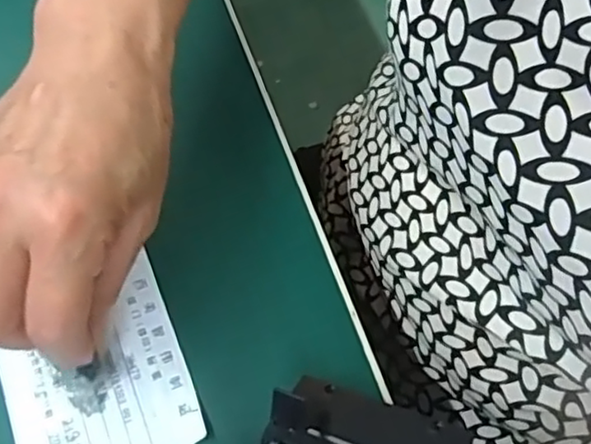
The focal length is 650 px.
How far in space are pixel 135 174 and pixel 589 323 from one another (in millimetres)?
163

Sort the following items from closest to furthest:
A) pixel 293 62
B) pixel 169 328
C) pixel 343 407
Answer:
pixel 343 407, pixel 169 328, pixel 293 62

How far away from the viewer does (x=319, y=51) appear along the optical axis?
1258 millimetres

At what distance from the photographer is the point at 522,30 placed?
0.680 ft

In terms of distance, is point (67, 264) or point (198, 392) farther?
point (198, 392)

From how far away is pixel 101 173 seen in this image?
0.728 ft

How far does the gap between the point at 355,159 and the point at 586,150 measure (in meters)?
0.18

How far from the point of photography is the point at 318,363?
285 mm

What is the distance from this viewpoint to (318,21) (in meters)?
1.24

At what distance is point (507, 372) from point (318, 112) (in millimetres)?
981

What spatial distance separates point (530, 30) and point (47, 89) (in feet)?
0.55

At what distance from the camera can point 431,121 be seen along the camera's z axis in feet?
0.82

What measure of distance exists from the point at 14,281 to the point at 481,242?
7.16 inches

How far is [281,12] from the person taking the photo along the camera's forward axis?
1204mm

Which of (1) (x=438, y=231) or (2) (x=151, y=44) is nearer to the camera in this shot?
(2) (x=151, y=44)

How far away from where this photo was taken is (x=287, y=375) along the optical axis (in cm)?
28.4

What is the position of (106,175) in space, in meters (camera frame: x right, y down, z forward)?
(-0.064, -0.016, 0.224)

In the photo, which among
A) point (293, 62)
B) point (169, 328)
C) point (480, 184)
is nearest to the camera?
point (480, 184)

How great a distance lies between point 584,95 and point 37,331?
0.20 metres

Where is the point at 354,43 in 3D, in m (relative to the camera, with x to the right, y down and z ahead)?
(0.117, -0.355, 1.268)

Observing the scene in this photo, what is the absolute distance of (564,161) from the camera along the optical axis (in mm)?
205

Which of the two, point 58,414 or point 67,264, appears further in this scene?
point 58,414

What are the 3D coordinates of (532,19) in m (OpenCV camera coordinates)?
(0.077, -0.066, 0.205)
